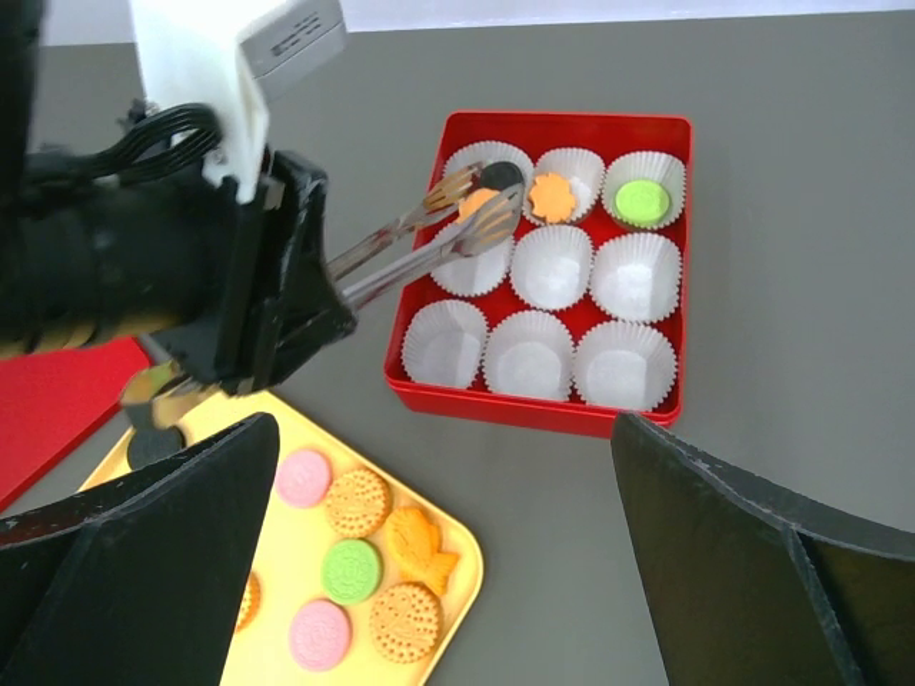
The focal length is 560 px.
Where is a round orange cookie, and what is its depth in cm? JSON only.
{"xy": [358, 500], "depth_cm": 40.4}
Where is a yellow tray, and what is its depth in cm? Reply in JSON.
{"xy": [296, 536], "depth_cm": 41.1}
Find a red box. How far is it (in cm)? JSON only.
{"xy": [538, 132], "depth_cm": 48.1}
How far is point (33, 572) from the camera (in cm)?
6.3
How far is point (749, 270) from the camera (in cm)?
43.8
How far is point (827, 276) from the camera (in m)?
0.426
